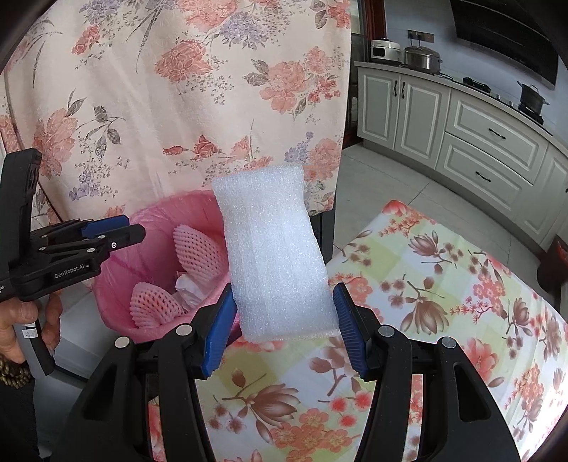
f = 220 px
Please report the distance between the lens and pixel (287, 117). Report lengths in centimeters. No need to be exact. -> 40 centimeters
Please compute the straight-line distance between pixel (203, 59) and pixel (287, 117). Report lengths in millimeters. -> 210 millimeters
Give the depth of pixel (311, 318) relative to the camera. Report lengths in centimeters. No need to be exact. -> 11 centimeters
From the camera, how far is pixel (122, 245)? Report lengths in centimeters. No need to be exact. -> 16 centimeters
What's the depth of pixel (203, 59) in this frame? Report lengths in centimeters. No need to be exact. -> 23 centimeters
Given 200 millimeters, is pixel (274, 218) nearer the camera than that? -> yes
